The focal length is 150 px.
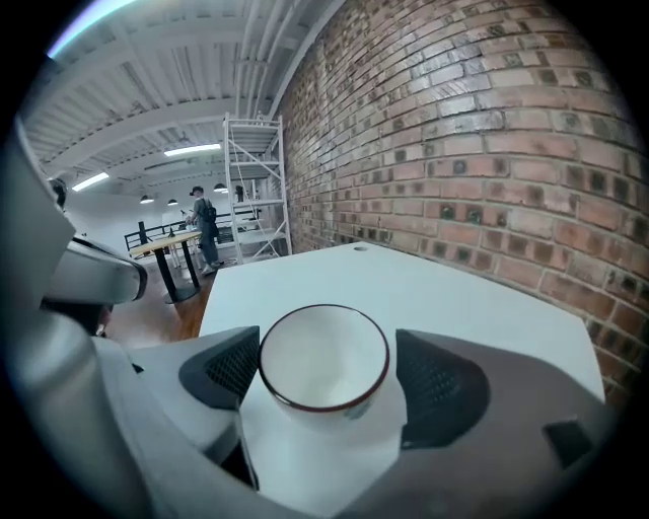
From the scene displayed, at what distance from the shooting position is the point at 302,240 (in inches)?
58.49

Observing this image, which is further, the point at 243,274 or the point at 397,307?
the point at 243,274

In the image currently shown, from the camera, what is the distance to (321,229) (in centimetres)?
108.1

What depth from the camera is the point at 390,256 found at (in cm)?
50.3

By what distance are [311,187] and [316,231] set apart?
0.35 m

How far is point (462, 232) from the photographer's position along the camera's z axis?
339mm

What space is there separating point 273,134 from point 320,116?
115.2 cm

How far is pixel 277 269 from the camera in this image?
44.3 centimetres

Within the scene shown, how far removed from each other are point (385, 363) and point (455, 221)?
0.47 m

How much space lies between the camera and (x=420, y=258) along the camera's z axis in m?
0.47

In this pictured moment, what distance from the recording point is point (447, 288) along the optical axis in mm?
292

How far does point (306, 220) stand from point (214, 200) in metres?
4.98

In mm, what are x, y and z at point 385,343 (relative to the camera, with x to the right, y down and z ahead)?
(34, 50, 77)

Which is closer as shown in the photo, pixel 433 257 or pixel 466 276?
pixel 466 276

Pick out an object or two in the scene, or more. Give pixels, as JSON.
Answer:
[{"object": "cup", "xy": [322, 355]}]

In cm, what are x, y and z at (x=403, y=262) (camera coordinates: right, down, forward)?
(24.4, 1.8, 45.2)

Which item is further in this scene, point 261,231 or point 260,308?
point 261,231

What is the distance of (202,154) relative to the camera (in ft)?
10.99
